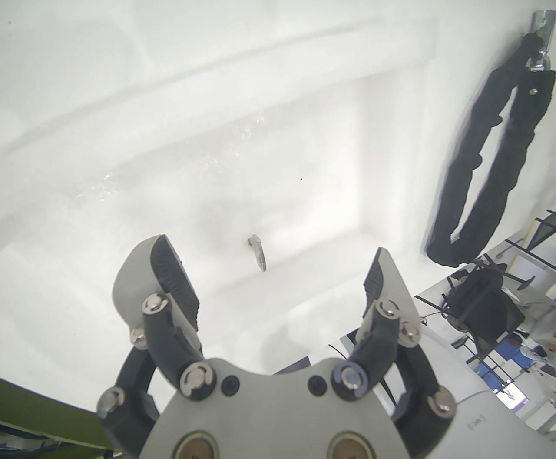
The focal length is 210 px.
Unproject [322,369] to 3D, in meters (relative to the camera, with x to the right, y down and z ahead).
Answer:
(0.015, 0.040, 0.062)

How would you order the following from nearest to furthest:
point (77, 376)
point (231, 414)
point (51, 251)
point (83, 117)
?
point (231, 414), point (83, 117), point (51, 251), point (77, 376)

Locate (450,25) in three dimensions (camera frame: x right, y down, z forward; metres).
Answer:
(0.133, -0.160, 0.135)

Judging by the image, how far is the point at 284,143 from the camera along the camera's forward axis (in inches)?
5.43

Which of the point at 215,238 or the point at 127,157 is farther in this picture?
the point at 215,238

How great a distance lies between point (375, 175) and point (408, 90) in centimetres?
6.8

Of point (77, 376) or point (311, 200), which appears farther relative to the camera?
point (77, 376)

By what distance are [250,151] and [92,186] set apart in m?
0.10

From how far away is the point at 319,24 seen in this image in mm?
114

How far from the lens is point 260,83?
120mm

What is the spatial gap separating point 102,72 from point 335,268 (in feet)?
0.64

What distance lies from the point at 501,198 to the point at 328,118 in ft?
0.89

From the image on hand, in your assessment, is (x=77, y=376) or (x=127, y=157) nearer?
(x=127, y=157)

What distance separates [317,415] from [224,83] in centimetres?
15.3

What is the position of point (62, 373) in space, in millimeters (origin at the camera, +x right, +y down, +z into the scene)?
(-227, 144, 199)

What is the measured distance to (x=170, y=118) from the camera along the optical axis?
0.11 meters

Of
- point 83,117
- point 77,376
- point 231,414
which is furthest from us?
point 77,376

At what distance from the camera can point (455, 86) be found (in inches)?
6.43

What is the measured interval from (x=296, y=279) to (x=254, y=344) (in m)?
0.15

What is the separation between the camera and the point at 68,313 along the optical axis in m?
0.16

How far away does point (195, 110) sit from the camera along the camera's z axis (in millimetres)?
116

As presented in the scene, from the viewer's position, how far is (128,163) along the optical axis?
0.381ft

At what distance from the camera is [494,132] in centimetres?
20.6
